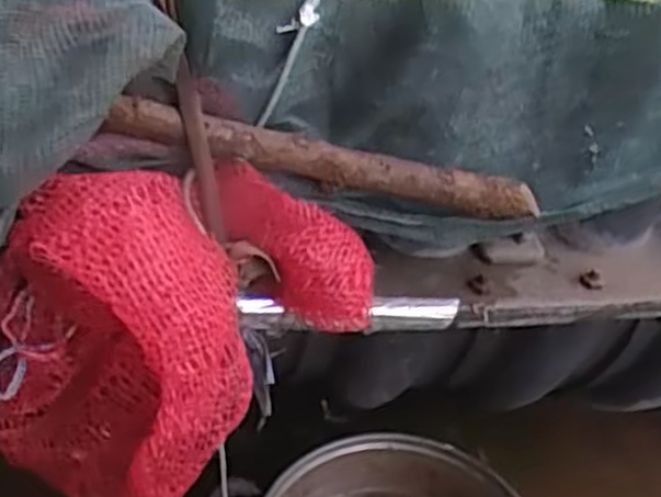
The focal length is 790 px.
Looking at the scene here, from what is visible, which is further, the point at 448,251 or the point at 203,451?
the point at 448,251

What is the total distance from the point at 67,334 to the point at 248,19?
0.692 ft

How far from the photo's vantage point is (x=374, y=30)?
0.491m

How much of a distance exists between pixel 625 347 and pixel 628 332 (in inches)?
1.18

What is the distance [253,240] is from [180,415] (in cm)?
11.6

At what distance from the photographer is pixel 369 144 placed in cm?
50.5

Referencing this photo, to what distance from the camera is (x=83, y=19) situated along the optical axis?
0.442 metres

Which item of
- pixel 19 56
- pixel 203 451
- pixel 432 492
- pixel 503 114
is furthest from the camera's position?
pixel 432 492

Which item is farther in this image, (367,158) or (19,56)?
(367,158)

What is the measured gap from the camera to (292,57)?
46.7 cm

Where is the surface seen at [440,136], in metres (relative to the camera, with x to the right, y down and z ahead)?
(0.069, -0.070, 0.497)

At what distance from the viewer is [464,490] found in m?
0.813

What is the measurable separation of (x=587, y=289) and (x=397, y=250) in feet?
0.439

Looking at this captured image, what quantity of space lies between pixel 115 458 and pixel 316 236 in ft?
0.580

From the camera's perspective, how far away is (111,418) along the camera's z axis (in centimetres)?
45.2

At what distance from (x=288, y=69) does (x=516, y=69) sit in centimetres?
14.5

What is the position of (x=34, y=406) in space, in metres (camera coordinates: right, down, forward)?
(-0.177, 0.094, 0.473)

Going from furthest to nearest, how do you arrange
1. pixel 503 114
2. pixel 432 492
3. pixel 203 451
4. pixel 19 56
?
pixel 432 492 → pixel 503 114 → pixel 203 451 → pixel 19 56

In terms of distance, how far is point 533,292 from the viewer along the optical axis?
544 mm

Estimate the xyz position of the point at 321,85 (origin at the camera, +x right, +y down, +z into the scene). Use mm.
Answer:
(-6, -103, 498)

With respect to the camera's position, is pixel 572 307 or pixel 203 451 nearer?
pixel 203 451

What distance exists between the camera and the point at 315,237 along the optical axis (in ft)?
1.539

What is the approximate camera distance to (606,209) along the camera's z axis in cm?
52.6
